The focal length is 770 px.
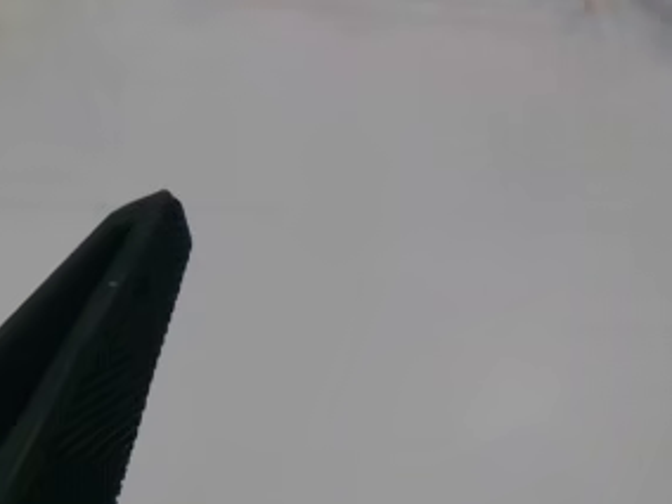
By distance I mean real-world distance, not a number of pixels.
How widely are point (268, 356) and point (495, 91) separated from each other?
20.7 cm

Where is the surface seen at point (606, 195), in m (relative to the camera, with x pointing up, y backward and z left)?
(0.026, -0.344, -0.126)

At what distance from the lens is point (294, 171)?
35.6 centimetres

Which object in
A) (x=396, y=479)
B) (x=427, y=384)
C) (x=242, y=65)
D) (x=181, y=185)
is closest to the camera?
(x=396, y=479)

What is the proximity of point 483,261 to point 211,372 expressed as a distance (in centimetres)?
11.7

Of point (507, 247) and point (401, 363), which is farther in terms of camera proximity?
point (507, 247)

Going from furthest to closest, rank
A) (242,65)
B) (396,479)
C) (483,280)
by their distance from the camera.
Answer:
1. (242,65)
2. (483,280)
3. (396,479)

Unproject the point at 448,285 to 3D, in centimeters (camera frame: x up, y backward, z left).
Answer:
(-1.3, -30.3, -4.6)

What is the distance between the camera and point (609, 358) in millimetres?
277

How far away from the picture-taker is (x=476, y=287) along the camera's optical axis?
303 mm

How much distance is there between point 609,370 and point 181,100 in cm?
24.6

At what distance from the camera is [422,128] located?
1.245 ft

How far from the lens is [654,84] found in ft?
1.354

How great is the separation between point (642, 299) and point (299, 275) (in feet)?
0.452

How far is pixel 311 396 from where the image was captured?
267mm

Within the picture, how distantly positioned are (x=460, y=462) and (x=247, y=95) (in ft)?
0.747

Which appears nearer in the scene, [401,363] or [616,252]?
[401,363]

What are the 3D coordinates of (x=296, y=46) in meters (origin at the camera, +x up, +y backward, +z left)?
(0.115, -0.435, 0.020)

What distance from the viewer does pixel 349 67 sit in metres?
0.421

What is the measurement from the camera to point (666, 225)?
0.329 m

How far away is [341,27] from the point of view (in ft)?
1.481

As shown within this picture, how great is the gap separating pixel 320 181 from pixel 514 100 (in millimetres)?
122
